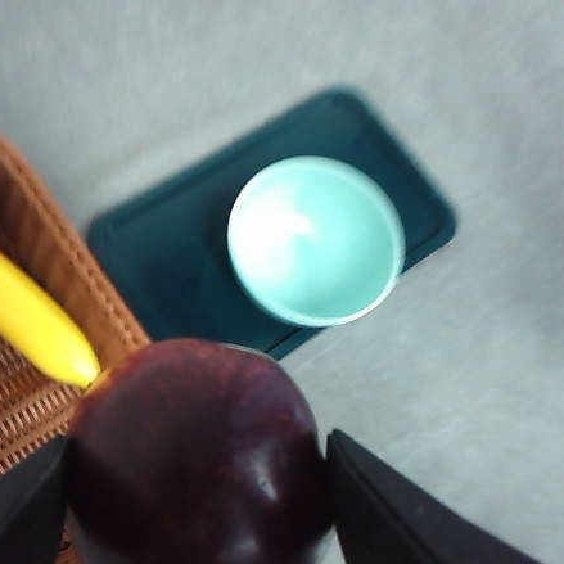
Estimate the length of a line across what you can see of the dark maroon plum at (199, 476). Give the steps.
Physical span ≈ 5.0 cm
Edges: (68, 481), (325, 473)
Apparent span = sqrt((325 - 68)^2 + (481 - 473)^2) = 257 px
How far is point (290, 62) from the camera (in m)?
0.504
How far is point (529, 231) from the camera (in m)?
0.490
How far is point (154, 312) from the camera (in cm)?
42.6
